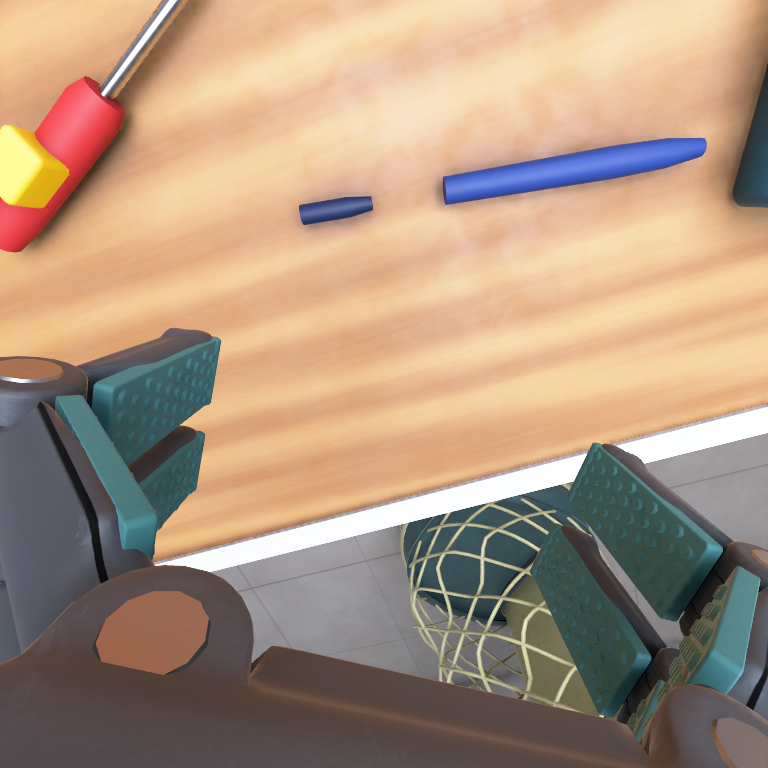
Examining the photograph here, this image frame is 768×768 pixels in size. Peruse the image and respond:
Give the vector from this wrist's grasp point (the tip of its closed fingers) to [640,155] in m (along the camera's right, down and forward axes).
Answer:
(0.145, -0.156, 0.108)

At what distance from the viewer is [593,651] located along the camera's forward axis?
0.102 m

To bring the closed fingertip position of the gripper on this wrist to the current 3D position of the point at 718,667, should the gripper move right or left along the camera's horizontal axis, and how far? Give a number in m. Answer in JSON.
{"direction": "right", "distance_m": 0.041}

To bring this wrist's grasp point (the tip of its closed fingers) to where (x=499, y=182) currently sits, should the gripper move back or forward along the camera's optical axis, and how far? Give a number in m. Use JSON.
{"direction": "forward", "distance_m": 0.115}

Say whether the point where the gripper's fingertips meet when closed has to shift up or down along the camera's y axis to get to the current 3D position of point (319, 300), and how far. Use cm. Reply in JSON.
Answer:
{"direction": "up", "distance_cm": 8.4}

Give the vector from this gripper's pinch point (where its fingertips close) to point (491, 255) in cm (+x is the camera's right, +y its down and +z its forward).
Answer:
(7.0, -11.1, 14.8)

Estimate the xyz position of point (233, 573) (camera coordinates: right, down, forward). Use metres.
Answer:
(-0.547, 0.689, 1.490)

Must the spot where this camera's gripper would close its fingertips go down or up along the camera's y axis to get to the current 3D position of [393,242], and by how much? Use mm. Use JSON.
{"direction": "up", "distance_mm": 119}

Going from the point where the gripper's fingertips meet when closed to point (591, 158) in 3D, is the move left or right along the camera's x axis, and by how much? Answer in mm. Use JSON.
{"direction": "right", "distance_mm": 118}

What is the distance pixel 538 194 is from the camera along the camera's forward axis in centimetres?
25.9

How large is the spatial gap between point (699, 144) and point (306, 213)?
0.759 ft

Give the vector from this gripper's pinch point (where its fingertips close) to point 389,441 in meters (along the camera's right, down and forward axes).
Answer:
(0.003, 0.022, 0.209)

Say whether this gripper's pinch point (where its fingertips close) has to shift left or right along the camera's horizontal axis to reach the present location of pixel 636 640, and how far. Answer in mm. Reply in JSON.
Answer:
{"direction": "right", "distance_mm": 56}

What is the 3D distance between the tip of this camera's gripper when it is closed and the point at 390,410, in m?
0.197

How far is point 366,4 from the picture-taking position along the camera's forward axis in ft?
0.725

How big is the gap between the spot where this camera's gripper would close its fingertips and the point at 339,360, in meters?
0.188

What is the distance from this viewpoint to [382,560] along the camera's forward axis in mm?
1459

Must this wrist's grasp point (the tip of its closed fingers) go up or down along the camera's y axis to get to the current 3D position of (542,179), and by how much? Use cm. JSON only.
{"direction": "up", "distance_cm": 14.5}
